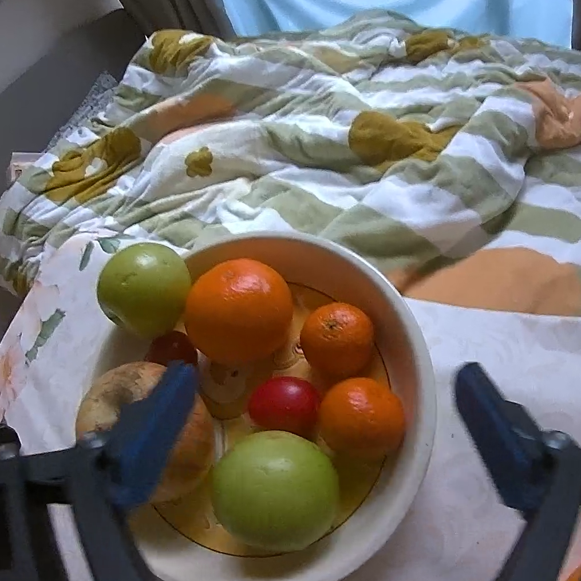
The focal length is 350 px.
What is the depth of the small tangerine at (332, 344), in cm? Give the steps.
Real span: about 3.6 cm
Edge pixels: (303, 355), (374, 329)
Apparent span = sqrt((374 - 303)^2 + (355 - 329)^2) = 76 px
Distance from the camera = focal length * real span / apparent span = 350 * 3.6 / 76 = 16.6 cm
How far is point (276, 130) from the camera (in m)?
0.601
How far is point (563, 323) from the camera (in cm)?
17.5
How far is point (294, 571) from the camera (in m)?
0.109
